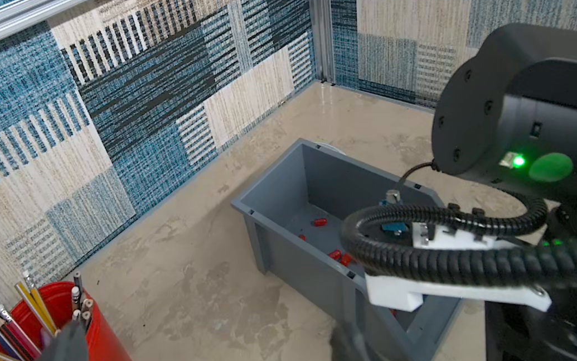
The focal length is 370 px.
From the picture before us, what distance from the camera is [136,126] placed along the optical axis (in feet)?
1.99

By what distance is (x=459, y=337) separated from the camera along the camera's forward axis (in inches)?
18.91

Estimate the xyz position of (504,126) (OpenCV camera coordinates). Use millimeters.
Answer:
(88, -23, 180)

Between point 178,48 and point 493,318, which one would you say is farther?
point 178,48

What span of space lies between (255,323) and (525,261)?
0.41 metres

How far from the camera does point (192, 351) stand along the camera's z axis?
0.48m

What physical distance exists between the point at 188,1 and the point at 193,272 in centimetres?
42.1

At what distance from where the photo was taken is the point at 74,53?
48.2cm

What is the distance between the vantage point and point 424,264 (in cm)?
15.5

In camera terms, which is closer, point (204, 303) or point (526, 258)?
point (526, 258)

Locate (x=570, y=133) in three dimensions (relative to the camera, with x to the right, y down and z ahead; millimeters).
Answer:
(111, -20, 179)

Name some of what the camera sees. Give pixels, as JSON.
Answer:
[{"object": "grey bin", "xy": [278, 251]}]

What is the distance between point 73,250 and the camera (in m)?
0.59

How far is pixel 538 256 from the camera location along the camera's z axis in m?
0.14

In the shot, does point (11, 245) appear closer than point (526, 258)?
No

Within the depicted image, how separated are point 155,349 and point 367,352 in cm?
47.4

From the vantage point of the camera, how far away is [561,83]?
0.563ft

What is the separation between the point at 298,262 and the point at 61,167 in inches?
14.90
